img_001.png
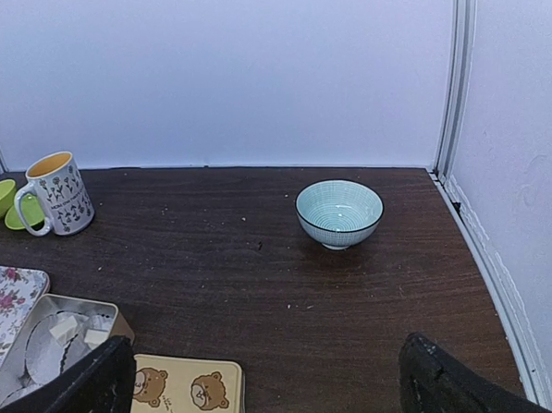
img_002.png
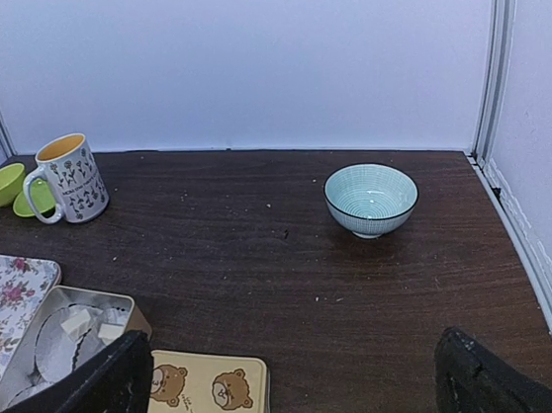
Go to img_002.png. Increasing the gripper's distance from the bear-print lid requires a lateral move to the right.
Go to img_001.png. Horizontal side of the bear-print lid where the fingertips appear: right
